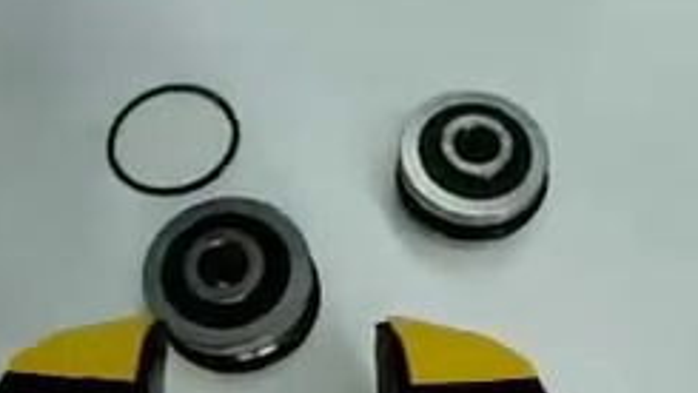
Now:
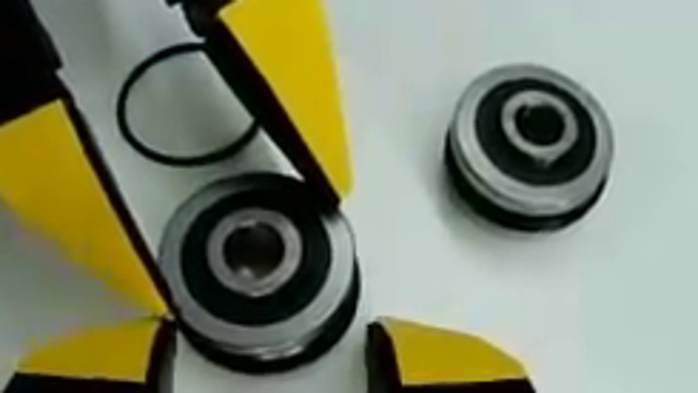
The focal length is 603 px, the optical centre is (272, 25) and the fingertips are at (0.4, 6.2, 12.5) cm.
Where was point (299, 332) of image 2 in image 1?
[270, 334]
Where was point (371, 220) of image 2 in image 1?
[331, 235]
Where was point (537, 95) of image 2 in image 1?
[474, 118]
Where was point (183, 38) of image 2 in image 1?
[164, 81]
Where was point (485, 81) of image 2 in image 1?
[427, 108]
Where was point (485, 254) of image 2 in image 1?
[437, 261]
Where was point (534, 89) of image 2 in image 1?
[472, 113]
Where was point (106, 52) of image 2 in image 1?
[98, 94]
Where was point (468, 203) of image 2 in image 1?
[417, 217]
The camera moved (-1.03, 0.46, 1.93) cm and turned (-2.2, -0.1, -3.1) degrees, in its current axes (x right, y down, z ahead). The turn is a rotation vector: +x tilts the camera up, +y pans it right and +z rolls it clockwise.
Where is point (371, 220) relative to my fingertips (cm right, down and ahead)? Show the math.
Match in image 1: (331, 235)
Lens distortion: small
Without the rotation = (331, 235) rotated by (2.2, 0.1, 3.1) degrees = (321, 212)
Parallax in x = 321 - 371 = -50 px
Pixels from centre = 321 - 272 = 49 px
Depth = (focal length * move right - pixels from centre * move ahead) / parallax = (603 * (-1.03) - 49 * 1.93) / (-50) = (-621.09 - 94.57) / (-50) = -715.66 / (-50) = 14.3 cm
Right of the camera ~ 2.5 cm
Down from the camera ~ 4.9 cm
From the fingertips = (right, down, depth) - fingertips = (2.5, 4.9, 14.3) - (0.4, 6.2, 12.5) = (2.1, -1.3, 1.8) cm
Would closing now pinch that exact spot? no
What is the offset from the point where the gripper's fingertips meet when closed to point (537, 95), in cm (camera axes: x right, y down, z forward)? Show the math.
Match in image 1: (474, 118)
Lens distortion: too large to triangulate
Estimated depth ~ 13.8 cm
Right of the camera ~ 6.5 cm
Down from the camera ~ 1.7 cm
From the fingertips = (right, down, depth) - fingertips = (6.5, 1.7, 13.8) - (0.4, 6.2, 12.5) = (6.1, -4.5, 1.3) cm
Would closing now pinch that exact spot? no
